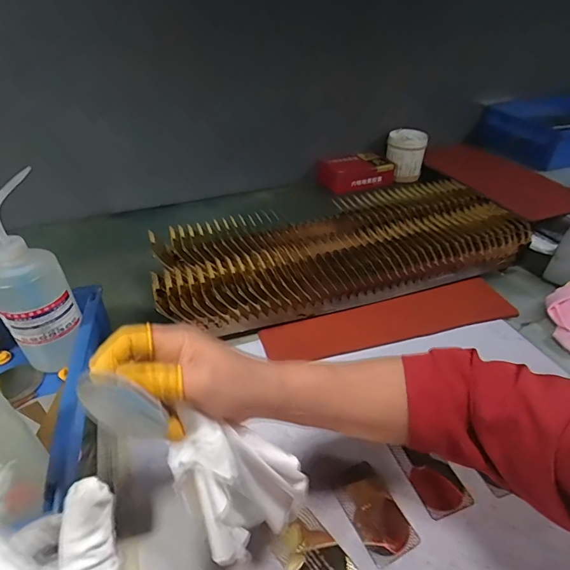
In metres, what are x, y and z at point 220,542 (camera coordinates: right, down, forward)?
(-0.044, 0.176, 0.267)

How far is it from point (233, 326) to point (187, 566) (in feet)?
0.899

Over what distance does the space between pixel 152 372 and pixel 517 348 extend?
1.691ft

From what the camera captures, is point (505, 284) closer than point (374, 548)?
No

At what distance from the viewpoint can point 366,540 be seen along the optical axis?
1.178ft

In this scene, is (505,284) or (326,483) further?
(505,284)

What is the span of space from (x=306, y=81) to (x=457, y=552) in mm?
916

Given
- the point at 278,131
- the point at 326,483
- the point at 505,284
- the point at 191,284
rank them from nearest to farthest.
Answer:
the point at 326,483 < the point at 191,284 < the point at 505,284 < the point at 278,131

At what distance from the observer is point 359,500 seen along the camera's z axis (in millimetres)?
386

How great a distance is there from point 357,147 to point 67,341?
2.721 ft

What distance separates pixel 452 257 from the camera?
0.598 meters

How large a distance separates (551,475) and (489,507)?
0.493ft

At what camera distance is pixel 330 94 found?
924 mm

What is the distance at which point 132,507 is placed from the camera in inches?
14.72

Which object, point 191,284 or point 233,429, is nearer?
point 233,429

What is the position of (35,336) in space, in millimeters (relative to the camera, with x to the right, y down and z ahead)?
(-274, 56, 429)

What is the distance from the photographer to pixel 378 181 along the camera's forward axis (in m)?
0.957

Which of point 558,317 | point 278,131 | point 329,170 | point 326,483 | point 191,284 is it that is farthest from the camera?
point 278,131

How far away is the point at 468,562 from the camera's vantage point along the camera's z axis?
1.133 feet

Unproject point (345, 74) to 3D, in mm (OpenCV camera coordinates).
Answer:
(131, -460, 854)

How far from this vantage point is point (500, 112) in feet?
3.334

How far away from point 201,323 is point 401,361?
28.1cm

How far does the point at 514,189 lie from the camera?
0.902m
